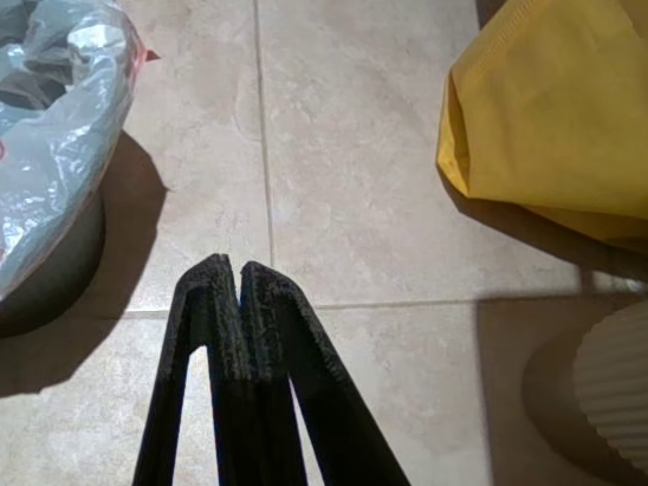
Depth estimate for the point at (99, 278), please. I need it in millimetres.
654 mm
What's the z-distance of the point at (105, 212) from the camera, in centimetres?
67.1 cm
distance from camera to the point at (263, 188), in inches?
27.7 in
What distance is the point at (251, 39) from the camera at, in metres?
0.737 m
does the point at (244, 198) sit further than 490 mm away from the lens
Yes
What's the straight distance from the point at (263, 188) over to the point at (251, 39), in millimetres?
148 mm
